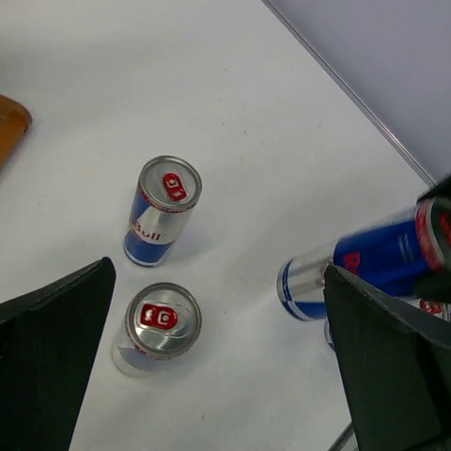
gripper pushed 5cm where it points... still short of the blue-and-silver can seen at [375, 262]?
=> nope
